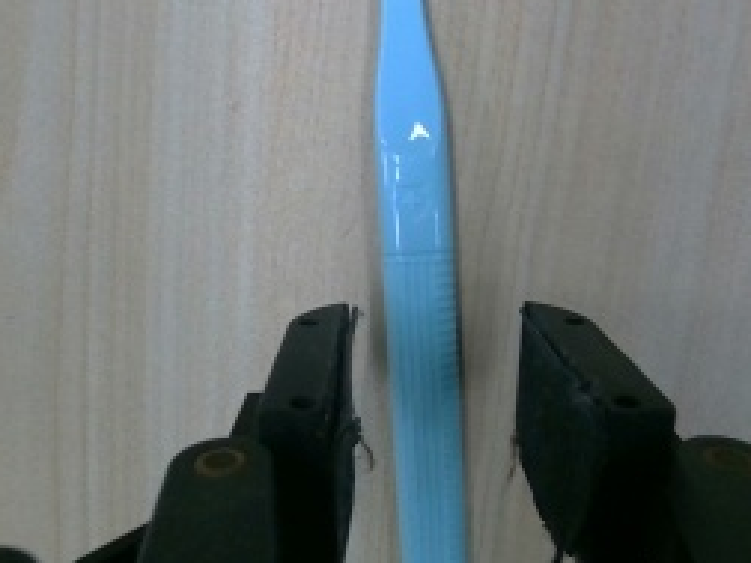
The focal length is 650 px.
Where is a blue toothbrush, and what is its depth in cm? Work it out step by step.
Location: (418, 251)
Edge pixels: (386, 311), (458, 308)
Apparent size = √((458 - 386)² + (311 - 308)²) = 72 px
True size ≈ 1.3 cm
Distance from the camera = focal length × true size / apparent size = 650 × 1.3 / 72 = 11.7 cm
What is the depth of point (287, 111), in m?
0.118
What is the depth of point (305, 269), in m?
0.124
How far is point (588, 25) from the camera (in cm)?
11.1
